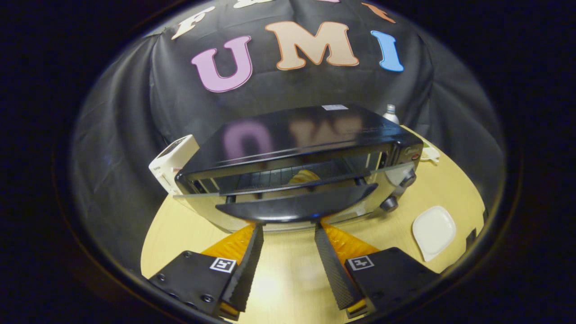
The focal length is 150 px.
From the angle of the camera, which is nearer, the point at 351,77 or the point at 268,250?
the point at 268,250

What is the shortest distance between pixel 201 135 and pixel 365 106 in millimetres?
804

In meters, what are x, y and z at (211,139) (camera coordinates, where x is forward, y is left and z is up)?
(0.216, 0.134, 0.055)

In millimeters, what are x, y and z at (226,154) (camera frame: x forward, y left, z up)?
(159, 76, 18)

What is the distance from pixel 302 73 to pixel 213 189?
1.817ft

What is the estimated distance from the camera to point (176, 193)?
33.7 centimetres

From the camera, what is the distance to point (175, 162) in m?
0.310

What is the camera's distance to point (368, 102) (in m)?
0.549

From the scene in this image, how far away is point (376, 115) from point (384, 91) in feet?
1.709

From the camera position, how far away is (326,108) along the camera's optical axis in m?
0.268

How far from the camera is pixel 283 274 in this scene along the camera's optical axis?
0.576 ft

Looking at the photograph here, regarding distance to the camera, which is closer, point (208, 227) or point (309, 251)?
point (309, 251)

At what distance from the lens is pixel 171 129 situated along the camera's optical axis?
570mm

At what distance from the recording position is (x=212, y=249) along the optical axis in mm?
79

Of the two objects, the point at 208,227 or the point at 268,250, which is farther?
the point at 208,227

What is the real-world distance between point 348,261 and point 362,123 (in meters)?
0.191

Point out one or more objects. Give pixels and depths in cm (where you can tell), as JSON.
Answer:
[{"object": "pale wooden desk", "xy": [288, 274], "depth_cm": 17.5}, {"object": "white box", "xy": [173, 162], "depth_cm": 30.3}, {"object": "white squarish plate", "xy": [434, 231]}, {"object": "glossy black toaster oven", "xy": [296, 148], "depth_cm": 14.4}]

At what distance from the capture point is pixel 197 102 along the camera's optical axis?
1.661 feet
